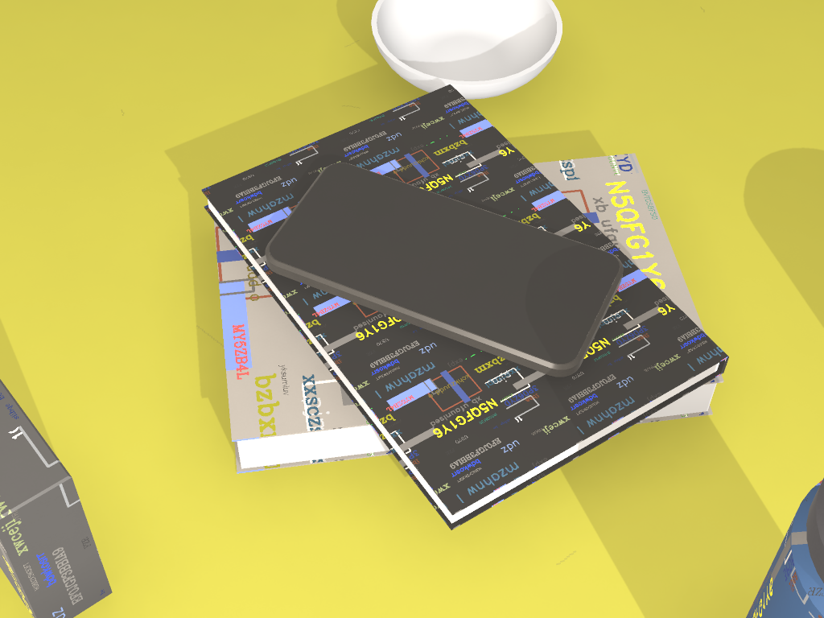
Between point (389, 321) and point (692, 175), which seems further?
point (692, 175)

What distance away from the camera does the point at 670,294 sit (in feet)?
1.89

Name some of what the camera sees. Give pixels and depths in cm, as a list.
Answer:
- bowl [467,43]: 72.3 cm

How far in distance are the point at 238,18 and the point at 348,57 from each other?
2.89 inches

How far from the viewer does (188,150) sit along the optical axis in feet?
2.19

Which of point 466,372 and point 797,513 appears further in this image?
point 466,372

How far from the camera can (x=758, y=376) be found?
0.58 meters

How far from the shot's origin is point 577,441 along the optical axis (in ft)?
1.67

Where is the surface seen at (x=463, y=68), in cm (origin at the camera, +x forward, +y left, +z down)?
(70.9, -2.9, -13.4)

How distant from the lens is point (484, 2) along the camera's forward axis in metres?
0.73

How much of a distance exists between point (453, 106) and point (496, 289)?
0.423 ft

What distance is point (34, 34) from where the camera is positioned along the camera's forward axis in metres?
0.73

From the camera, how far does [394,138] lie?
622 millimetres

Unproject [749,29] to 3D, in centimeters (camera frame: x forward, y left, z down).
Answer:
(74.2, -19.7, -16.3)

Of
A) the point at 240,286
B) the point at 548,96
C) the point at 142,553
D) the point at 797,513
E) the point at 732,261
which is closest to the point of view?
the point at 797,513

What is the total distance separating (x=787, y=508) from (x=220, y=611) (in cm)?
23.8

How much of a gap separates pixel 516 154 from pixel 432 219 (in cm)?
6.7

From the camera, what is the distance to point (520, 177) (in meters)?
0.61
